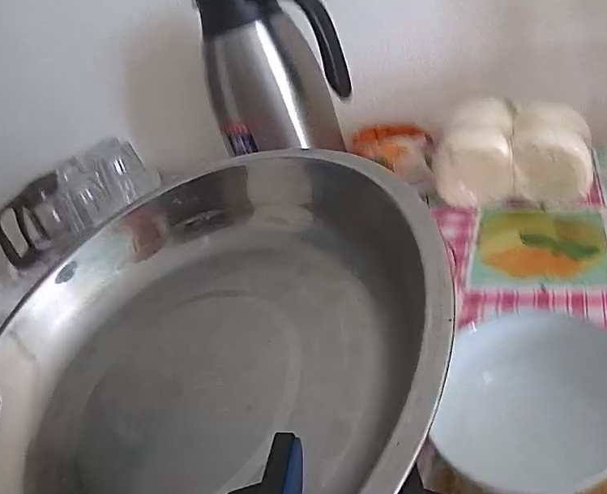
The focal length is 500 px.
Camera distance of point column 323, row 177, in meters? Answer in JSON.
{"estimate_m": 0.195}
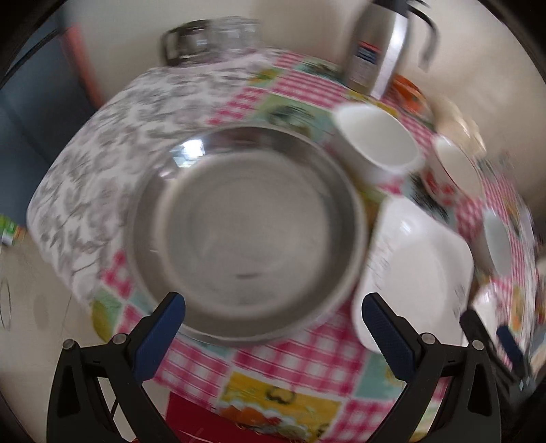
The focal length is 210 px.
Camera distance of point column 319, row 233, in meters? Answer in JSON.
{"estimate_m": 0.213}
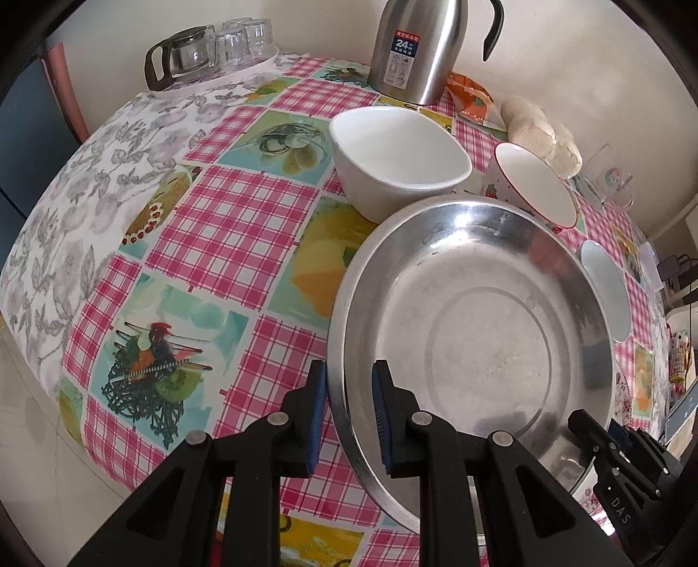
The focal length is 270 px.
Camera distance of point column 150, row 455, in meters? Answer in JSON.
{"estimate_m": 0.129}
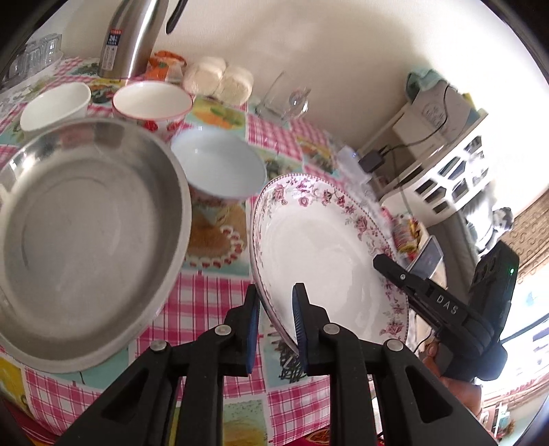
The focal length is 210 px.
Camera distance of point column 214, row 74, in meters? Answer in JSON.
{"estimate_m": 0.310}
